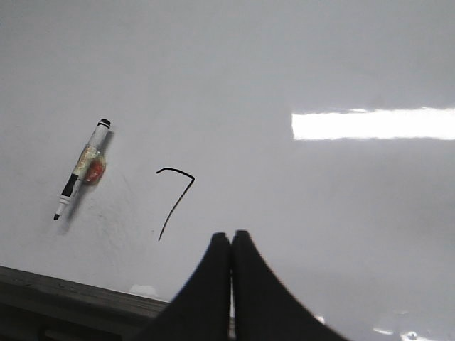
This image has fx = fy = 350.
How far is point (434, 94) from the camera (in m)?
0.350
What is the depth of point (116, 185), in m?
0.435
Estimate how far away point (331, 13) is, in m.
0.428
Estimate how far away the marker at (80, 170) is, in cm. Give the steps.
Real span ≈ 13.6 cm
Edge pixels: (54, 219), (108, 121)
Apparent span = √((108 - 54)² + (219 - 121)²) = 112 px
Depth = focal length × real span / apparent span = 350 × 13.6 / 112 = 42.5 cm
